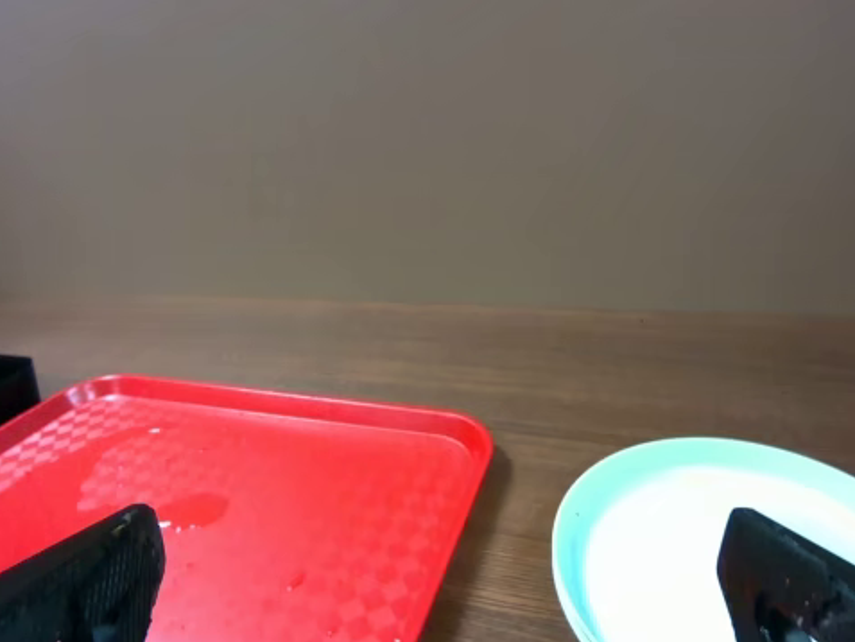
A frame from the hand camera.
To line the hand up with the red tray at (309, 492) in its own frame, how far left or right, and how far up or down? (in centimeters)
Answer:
Move the gripper 9.0 centimeters to the left and 19.4 centimeters down.
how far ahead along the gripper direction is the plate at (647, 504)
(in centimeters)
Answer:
19.1 centimeters ahead.
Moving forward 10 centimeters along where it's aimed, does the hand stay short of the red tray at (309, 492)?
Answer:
Yes
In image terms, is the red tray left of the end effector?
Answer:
Yes
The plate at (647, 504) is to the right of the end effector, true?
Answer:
Yes
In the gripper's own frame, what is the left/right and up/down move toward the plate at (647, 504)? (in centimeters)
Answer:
The sideways and vertical offset from the gripper's axis to the plate at (647, 504) is 11.9 centimeters to the right and 16.6 centimeters down.
